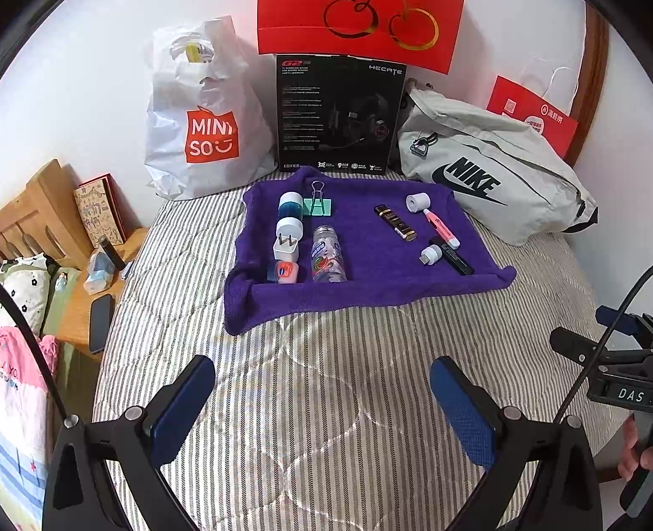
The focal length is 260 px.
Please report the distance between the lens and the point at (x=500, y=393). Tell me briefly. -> Close to 23 centimetres.
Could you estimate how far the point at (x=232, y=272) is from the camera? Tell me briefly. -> Close to 27 centimetres.
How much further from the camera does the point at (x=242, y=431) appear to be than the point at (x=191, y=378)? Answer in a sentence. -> Depth difference is 12 centimetres.
